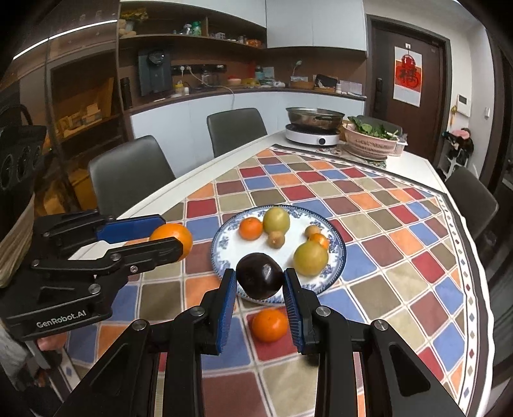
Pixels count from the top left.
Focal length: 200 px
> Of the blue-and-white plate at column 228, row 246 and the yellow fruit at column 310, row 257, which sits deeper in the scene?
the blue-and-white plate
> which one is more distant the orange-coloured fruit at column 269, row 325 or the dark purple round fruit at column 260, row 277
the orange-coloured fruit
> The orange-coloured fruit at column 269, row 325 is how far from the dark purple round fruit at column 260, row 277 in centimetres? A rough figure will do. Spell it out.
eleven centimetres
